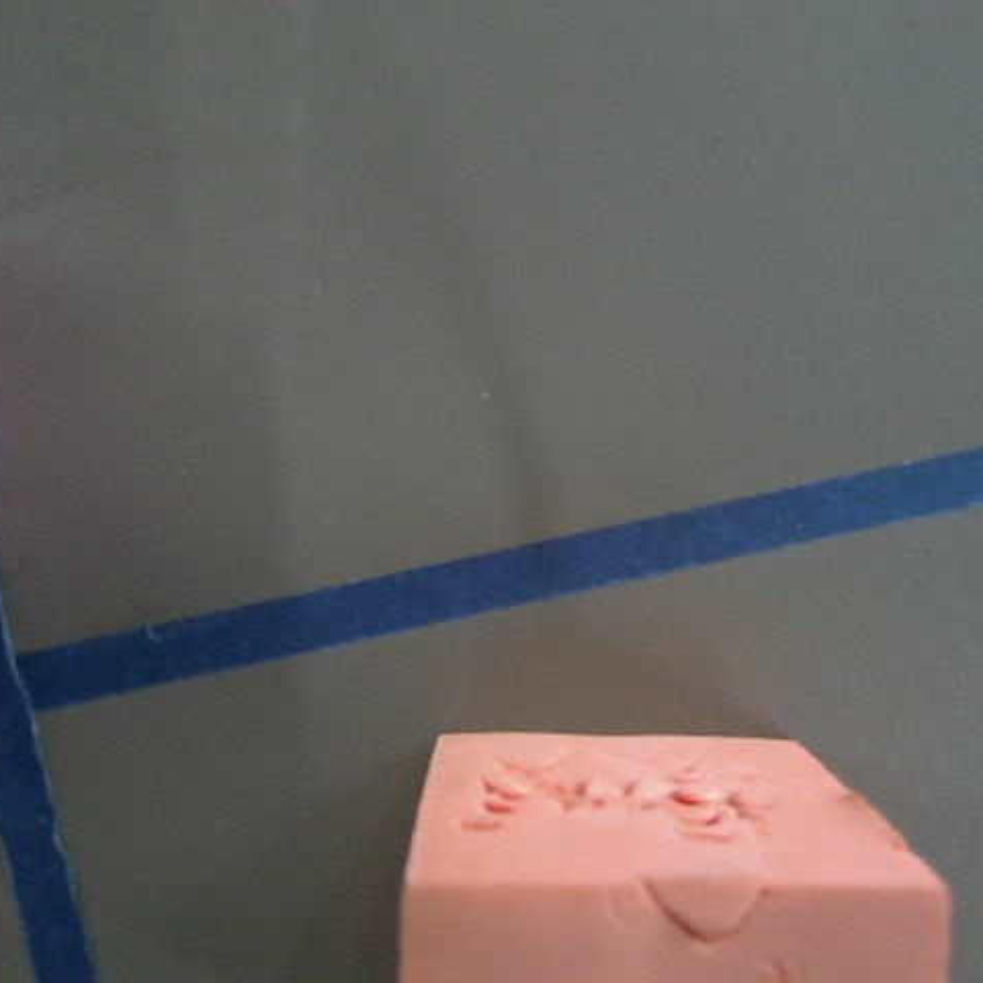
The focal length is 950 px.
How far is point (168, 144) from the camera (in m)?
0.15
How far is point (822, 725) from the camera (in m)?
0.17
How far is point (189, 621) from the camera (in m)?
0.15
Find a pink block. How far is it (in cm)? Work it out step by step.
Pixel: (576, 859)
Edge pixels: (410, 858), (916, 858)
Apparent size = 916 - 410 = 506 px
Real size ~ 6.0 cm
Distance = focal length * real size / apparent size = 950 * 6.0 / 506 = 11.3 cm
